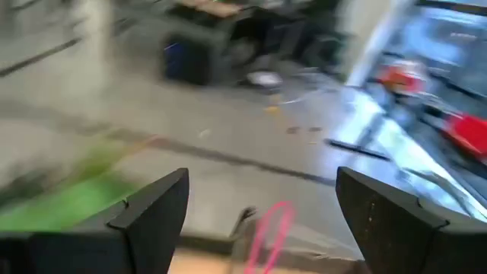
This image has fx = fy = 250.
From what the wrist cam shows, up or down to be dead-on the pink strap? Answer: down
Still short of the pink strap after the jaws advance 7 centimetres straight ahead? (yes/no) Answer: yes
